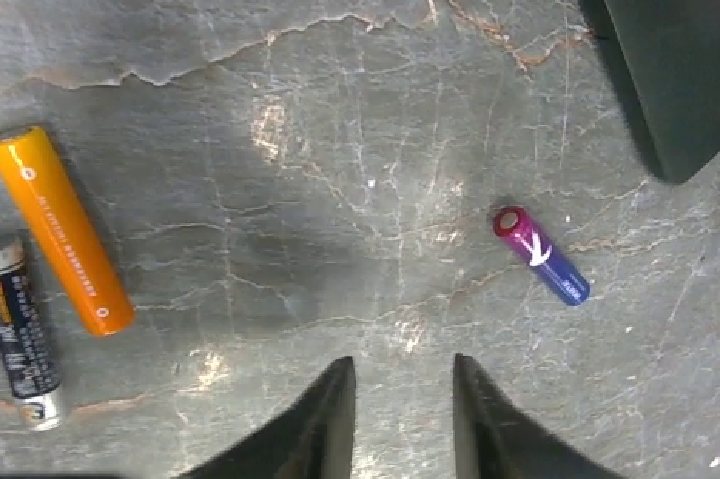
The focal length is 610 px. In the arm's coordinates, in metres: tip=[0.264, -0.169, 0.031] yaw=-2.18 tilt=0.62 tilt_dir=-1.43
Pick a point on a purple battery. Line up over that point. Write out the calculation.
Purple battery: pixel (515, 228)
Going straight down, the gripper lands at: (360, 330)
Gap right in the image: about 0.044 m
Gap up in the image: about 0.026 m
Image right, in the arm's axes = (cos(yaw), sin(yaw)) = (cos(-2.18), sin(-2.18)) = (-0.572, -0.820)
Image up, in the arm's axes = (-sin(yaw), cos(yaw)) = (0.820, -0.572)
Move = gap right * image right + gap up * image up = 0.044 * (-0.572, -0.820) + 0.026 * (0.820, -0.572) = (-0.004, -0.051) m
New position = tip + move = (0.264, -0.169) + (-0.004, -0.051) = (0.260, -0.220) m
Distance to move = sqrt((-0.004)^2 + (-0.051)^2) = 0.051 m
Lined up already (within 0.02 m)? 0.051 >= 0.02, so no
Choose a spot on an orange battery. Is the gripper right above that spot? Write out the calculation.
Orange battery: pixel (25, 159)
Going straight down, the gripper lands at: (360, 330)
Gap right in the image: about -0.066 m
Gap up in the image: about 0.059 m
Image right, in the arm's axes = (cos(yaw), sin(yaw)) = (cos(-2.18), sin(-2.18)) = (-0.572, -0.820)
Image up, in the arm's axes = (-sin(yaw), cos(yaw)) = (0.820, -0.572)
Move = gap right * image right + gap up * image up = -0.066 * (-0.572, -0.820) + 0.059 * (0.820, -0.572) = (0.086, 0.020) m
New position = tip + move = (0.264, -0.169) + (0.086, 0.020) = (0.350, -0.149) m
Distance to move = sqrt(0.086^2 + 0.020^2) = 0.088 m
Lined up (within 0.02 m)? 0.088 >= 0.02, so no
